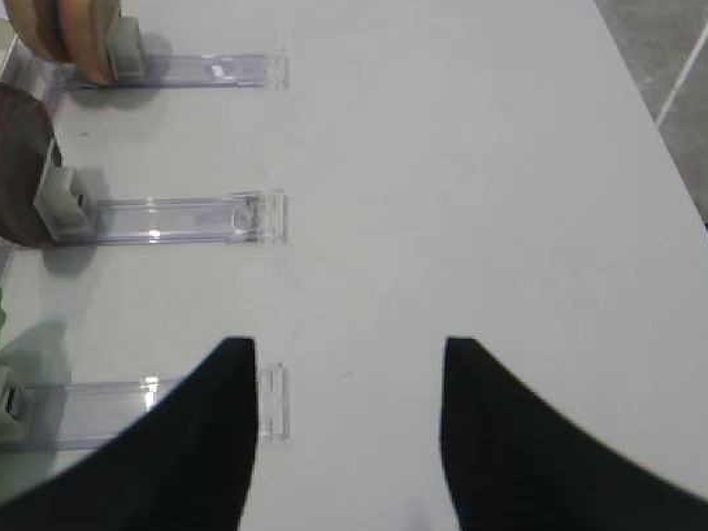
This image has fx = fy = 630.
Q: I'm trying to tell which is farther from the camera, the spot at pixel (252, 17) or the spot at pixel (564, 249).
A: It's the spot at pixel (252, 17).
Q: What depth would a depth sensor at the camera report for the spot at pixel (425, 334)?
A: I'd say 361 millimeters.
Q: distance from camera to the spot at pixel (465, 30)?
A: The camera is 536 millimeters from the spot at pixel (465, 30).
Q: For this image, is the spot at pixel (7, 105) less than 160 millimeters away from the camera?
A: no
Q: Depth reading at the spot at pixel (77, 103)?
A: It's 461 millimeters away.
Q: Find the distance between the spot at pixel (283, 40) and the camera.
A: Depth: 517 millimeters.
